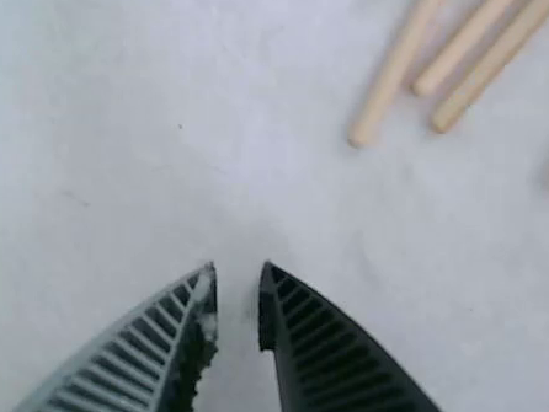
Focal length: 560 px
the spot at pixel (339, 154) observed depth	0.158 meters
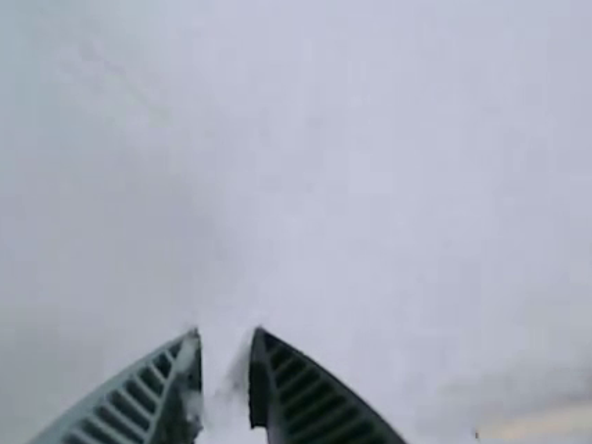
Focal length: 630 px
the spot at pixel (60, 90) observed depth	0.177 meters
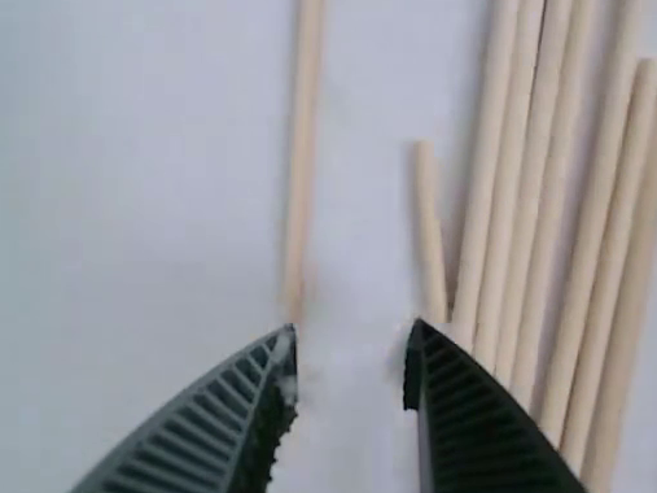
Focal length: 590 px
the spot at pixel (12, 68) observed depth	0.152 meters
